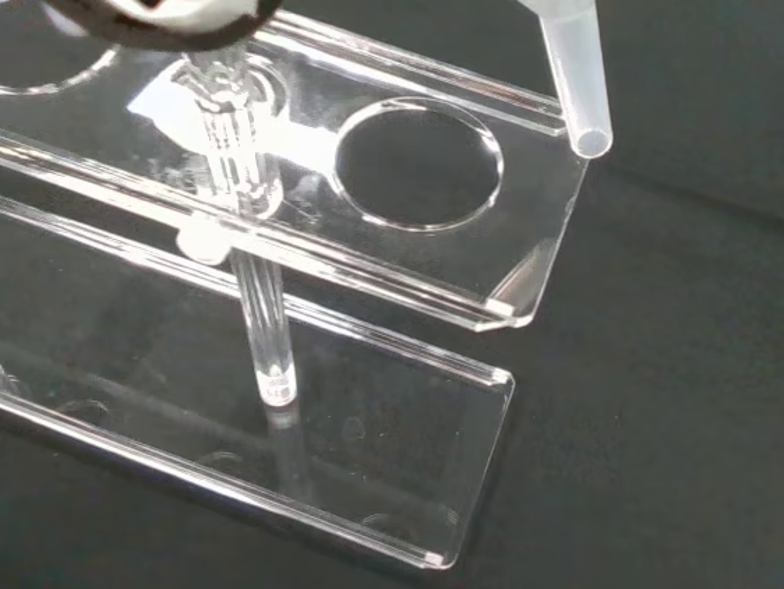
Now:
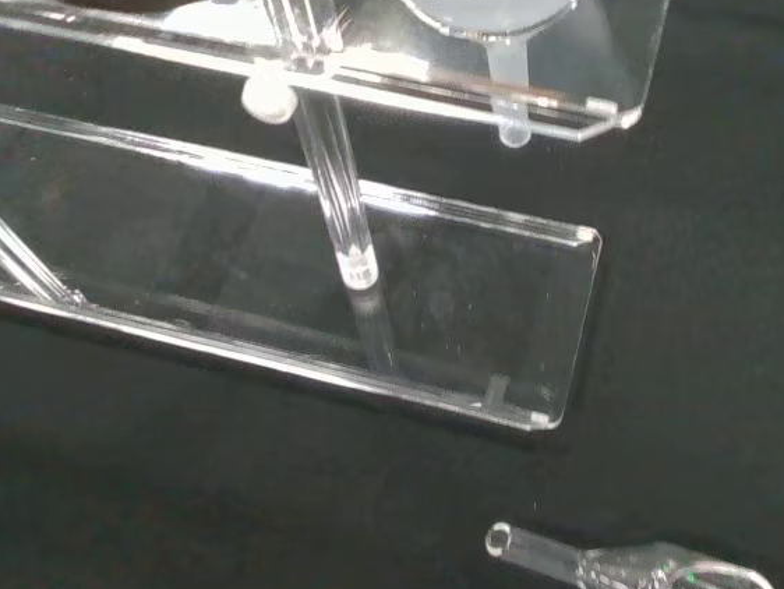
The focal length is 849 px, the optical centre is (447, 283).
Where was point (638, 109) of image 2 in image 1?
[531, 314]
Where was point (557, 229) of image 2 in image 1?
[474, 367]
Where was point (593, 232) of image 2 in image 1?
[508, 375]
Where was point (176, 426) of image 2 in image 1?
[69, 527]
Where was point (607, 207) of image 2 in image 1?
[524, 351]
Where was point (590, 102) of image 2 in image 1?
[490, 302]
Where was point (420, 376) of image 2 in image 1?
[322, 500]
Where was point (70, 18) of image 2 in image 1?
[22, 156]
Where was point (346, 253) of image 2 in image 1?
[267, 372]
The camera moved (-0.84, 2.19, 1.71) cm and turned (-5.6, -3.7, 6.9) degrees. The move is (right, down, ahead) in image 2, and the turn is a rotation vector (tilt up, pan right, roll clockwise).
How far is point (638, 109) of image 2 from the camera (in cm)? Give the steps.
In image 1: (531, 314)
Lens distortion: small
With the camera's turn undone = (531, 314) rotated by (5.6, 3.7, -6.9) degrees = (585, 217)
Disparity in y = 217 − 109 = 108 px
Pixels from centre = 217 − 283 = -66 px
Depth = (focal length × move down − pixels from centre × move ahead) / disparity = (849 × 2.19 − (-66) × 1.71) / 108 = (1859.31 − (-112.86)) / 108 = 1972.17 / 108 = 18.3 cm
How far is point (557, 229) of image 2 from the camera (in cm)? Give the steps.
In image 1: (474, 367)
Lens distortion: small
With the camera's turn undone = (474, 367) rotated by (5.6, 3.7, -6.9) degrees = (534, 277)
Disparity in y = 277 − 229 = 48 px
Pixels from centre = 277 − 283 = -6 px
Depth = (focal length × move down − pixels from centre × move ahead) / disparity = (849 × 2.19 − (-6) × 1.71) / 48 = (1859.31 − (-10.26)) / 48 = 1869.57 / 48 = 38.9 cm
